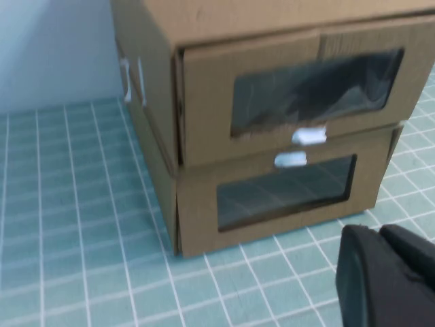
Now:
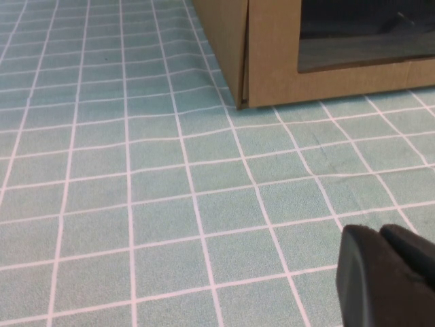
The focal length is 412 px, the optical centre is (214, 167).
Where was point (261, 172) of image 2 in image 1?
[193, 325]
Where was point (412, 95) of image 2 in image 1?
[307, 230]
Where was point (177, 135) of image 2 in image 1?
[126, 290]
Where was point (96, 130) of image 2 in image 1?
[60, 290]
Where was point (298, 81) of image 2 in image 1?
[219, 236]
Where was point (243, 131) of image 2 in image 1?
[179, 282]
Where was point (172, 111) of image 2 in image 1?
[122, 262]
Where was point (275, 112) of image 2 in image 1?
[204, 257]
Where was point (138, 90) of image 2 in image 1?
[92, 239]
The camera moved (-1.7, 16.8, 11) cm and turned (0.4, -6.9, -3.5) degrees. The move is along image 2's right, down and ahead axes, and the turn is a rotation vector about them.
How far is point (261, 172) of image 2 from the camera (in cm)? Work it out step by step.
In image 1: (193, 325)
Lens distortion: small
With the camera's turn undone = (193, 325) rotated by (-0.4, 6.9, 3.5) degrees = (233, 328)
Disparity in y = 328 − 172 = 156 px
Pixels from centre = 328 − 167 = 161 px
Depth = (focal length × move down − pixels from centre × move ahead) / disparity = (412 × 16.8 − 161 × 11) / 156 = (6921.6 − 1771) / 156 = 5150.6 / 156 = 33.0 cm
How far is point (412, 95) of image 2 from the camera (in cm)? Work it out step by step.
In image 1: (307, 230)
Lens distortion: small
With the camera's turn undone = (307, 230) rotated by (-0.4, 6.9, 3.5) degrees = (357, 243)
Disparity in y = 243 − 95 = 148 px
Pixels from centre = 243 − 167 = 76 px
Depth = (focal length × move down − pixels from centre × move ahead) / disparity = (412 × 16.8 − 76 × 11) / 148 = (6921.6 − 836) / 148 = 6085.6 / 148 = 41.1 cm
